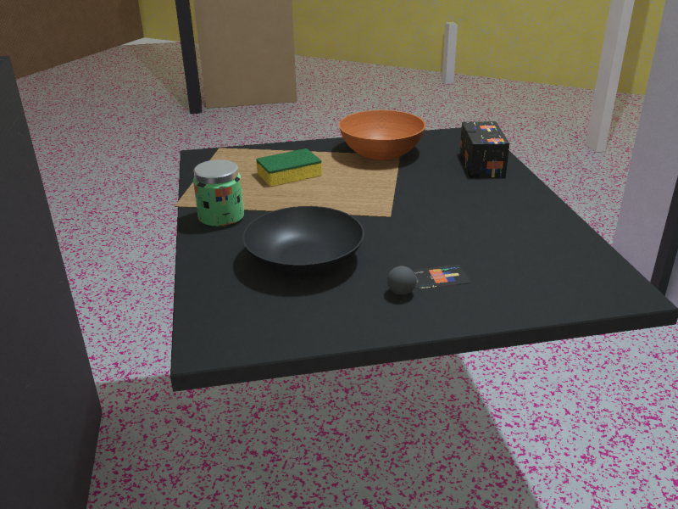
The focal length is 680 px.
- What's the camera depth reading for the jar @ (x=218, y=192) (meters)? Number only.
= 1.15
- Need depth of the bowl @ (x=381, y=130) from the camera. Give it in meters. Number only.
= 1.52
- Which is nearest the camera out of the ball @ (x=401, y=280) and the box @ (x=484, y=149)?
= ball
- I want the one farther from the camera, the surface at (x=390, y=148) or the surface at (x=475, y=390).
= surface at (x=475, y=390)
